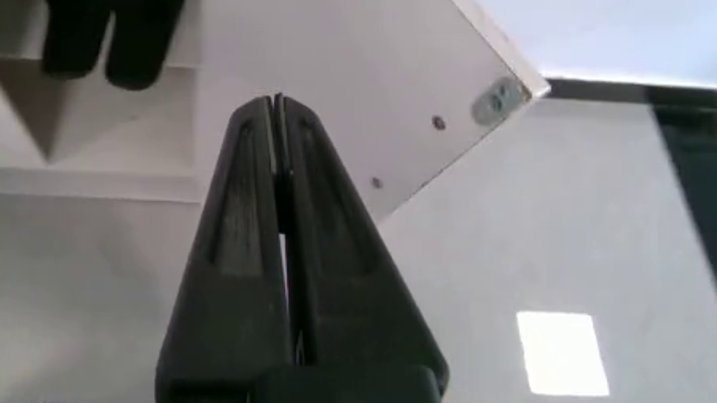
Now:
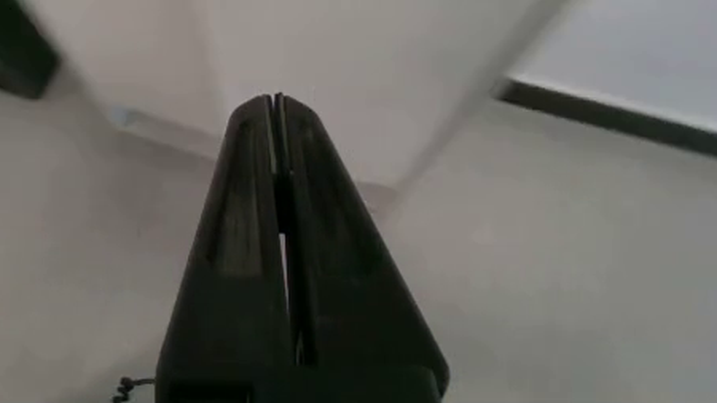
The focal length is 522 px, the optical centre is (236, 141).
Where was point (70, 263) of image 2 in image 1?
out of view
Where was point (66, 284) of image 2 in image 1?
out of view
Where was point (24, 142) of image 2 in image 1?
out of view
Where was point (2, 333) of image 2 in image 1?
out of view
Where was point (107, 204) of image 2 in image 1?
out of view
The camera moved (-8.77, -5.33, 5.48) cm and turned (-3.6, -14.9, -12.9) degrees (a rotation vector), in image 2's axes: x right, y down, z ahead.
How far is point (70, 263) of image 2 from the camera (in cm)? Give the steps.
Same point in image 1: out of view, so can't triangulate
Estimated depth ≈ 94.6 cm
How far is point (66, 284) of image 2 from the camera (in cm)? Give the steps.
Same point in image 1: out of view, so can't triangulate
Estimated depth ≈ 93.5 cm
